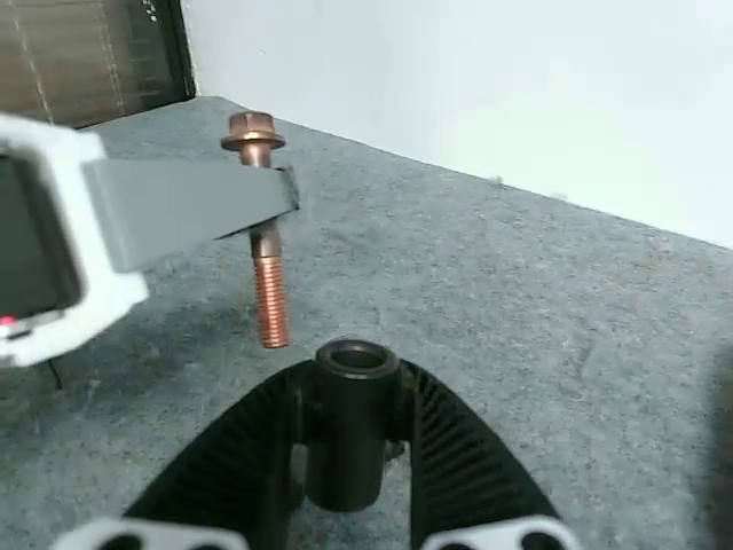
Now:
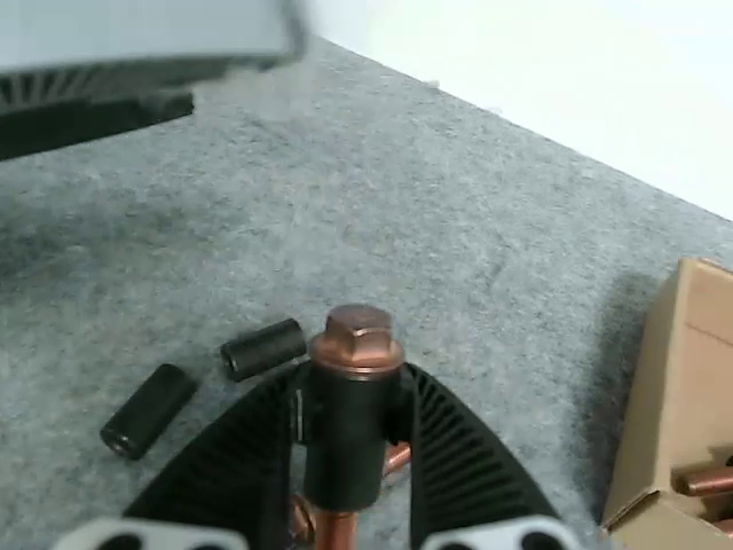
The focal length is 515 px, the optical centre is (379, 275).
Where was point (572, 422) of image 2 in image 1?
[693, 514]
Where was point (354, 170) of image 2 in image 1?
[431, 269]
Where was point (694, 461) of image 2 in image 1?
out of view
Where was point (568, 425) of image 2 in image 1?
[690, 519]
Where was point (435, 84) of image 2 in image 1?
[498, 179]
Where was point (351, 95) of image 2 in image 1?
[420, 201]
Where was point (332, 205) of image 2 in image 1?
[414, 305]
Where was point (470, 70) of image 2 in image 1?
[530, 163]
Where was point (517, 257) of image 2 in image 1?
[604, 339]
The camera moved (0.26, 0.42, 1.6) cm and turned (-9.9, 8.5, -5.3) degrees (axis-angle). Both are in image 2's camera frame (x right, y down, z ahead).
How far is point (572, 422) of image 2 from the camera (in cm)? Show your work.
In image 1: (693, 514)
Lens distortion: small
With the camera's turn undone = (693, 514) rotated by (9.9, -8.5, 5.3) degrees = (565, 421)
Disparity in x = 565 - 572 = -7 px, too small to triangulate
Estimated depth ≈ 23.6 cm
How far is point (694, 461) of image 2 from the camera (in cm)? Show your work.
In image 1: out of view, so can't triangulate
Estimated depth ≈ 23.2 cm
